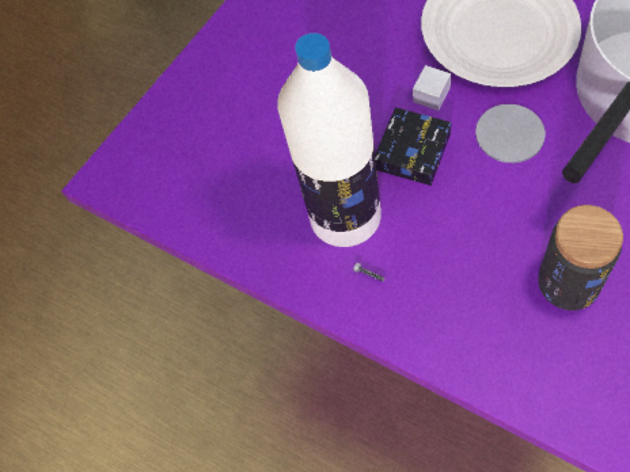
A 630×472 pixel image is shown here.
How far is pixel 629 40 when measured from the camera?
1012 millimetres

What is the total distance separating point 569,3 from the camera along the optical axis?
103.2 centimetres

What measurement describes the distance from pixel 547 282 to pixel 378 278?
0.20m

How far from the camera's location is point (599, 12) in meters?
0.95

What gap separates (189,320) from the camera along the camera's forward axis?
5.354 feet

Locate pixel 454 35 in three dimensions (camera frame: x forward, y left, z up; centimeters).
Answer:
(105.0, -19.4, 28.0)

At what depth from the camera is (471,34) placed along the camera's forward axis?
41.26 inches

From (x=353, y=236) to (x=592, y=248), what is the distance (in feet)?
0.94

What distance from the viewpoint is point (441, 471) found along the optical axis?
1423 millimetres

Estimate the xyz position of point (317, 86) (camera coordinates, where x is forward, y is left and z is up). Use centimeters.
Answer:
(69.3, -0.3, 13.5)

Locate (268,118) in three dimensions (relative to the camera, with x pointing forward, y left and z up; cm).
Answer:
(102.9, 6.0, 15.5)

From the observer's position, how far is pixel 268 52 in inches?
42.51

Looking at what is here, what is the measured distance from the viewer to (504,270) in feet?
2.91

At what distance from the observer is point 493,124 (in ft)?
3.21

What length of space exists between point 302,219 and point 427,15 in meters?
0.35
